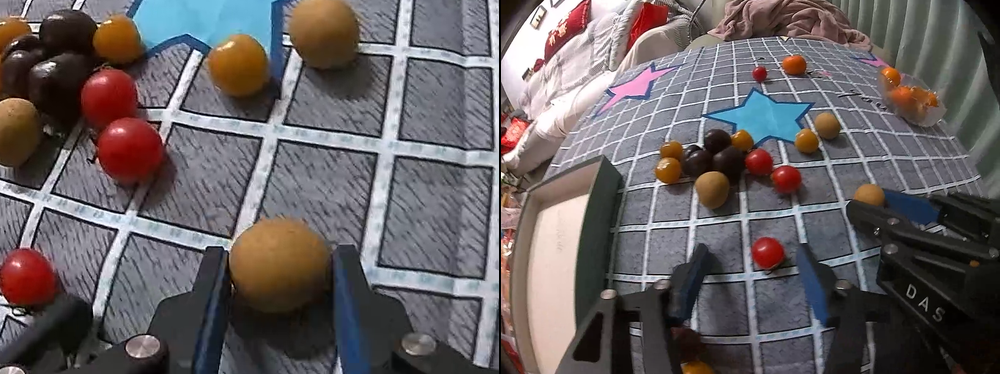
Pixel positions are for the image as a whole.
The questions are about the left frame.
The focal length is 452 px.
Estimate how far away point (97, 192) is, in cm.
15.0
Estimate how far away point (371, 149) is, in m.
0.145
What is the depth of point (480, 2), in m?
0.172
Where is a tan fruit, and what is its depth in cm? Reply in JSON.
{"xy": [279, 266], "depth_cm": 10.6}
